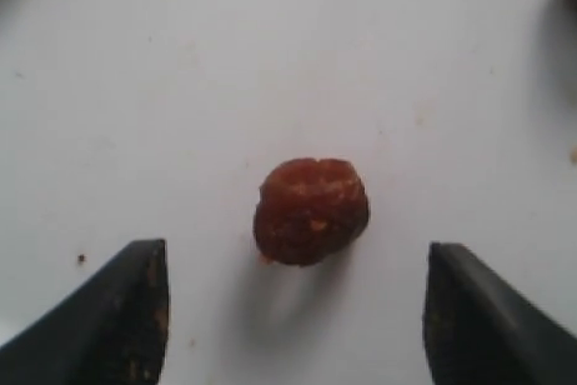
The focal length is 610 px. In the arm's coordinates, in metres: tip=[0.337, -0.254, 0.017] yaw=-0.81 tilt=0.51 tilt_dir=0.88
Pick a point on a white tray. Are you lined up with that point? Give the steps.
White tray: pixel (226, 15)
Where the gripper would land: (312, 269)
Error right in the picture ~ -0.023 m
Error up in the picture ~ 0.067 m
Picture right, in the arm's axes = (cos(yaw), sin(yaw)) = (cos(-0.81), sin(-0.81)) = (0.689, -0.724)
Picture up, in the arm's axes = (-sin(yaw), cos(yaw)) = (0.724, 0.689)
Move = error right * picture right + error up * picture up = -0.023 * (0.689, -0.724) + 0.067 * (0.724, 0.689) = (0.033, 0.063) m
Goal = tip + move = (0.337, -0.254) + (0.033, 0.063) = (0.370, -0.191) m
Distance to move = sqrt(0.033**2 + 0.063**2) = 0.071 m
Lined up (within 0.02 m)? 0.071 >= 0.02, so no
